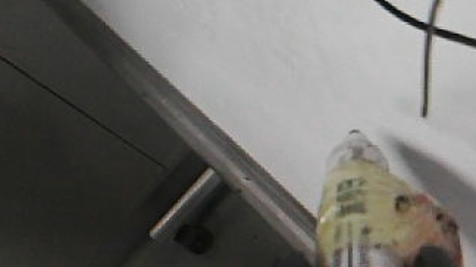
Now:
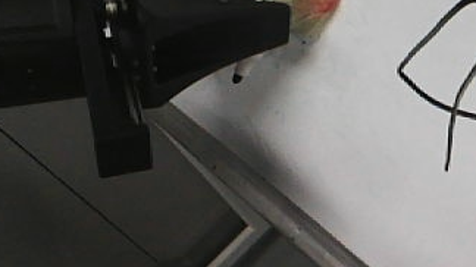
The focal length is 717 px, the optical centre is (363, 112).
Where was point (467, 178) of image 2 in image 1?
[456, 128]
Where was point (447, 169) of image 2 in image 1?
[425, 114]
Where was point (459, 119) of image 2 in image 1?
[438, 42]
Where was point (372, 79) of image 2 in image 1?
out of view
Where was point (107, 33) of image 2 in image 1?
moved
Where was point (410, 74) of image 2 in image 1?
out of view
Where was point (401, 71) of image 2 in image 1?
out of view
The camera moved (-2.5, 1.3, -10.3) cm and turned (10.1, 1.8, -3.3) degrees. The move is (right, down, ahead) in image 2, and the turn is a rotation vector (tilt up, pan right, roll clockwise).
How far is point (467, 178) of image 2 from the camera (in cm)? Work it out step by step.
Same point in image 1: (456, 128)
Lens distortion: small
Corrected for the turn = (456, 128) rotated by (-10.1, -1.8, 3.3) degrees = (430, 261)
Shift in y = 261 − 178 = 83 px
Pixels from centre = 261 − 112 = 149 px
Depth = (focal length × move down − pixels from centre × move ahead) ÷ shift = (717 × 1.3 − 149 × (-10.3)) ÷ 83 = (932.1 − (-1534.7)) ÷ 83 = 2466.8 ÷ 83 = 29.7 cm
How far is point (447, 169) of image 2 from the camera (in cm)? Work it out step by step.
Same point in image 1: (425, 114)
Lens distortion: small
Corrected for the turn = (425, 114) rotated by (-10.1, -1.8, 3.3) degrees = (399, 245)
Shift in y = 245 − 169 = 76 px
Pixels from centre = 245 − 112 = 133 px
Depth = (focal length × move down − pixels from centre × move ahead) ÷ shift = (717 × 1.3 − 133 × (-10.3)) ÷ 76 = (932.1 − (-1369.9)) ÷ 76 = 2302 ÷ 76 = 30.3 cm
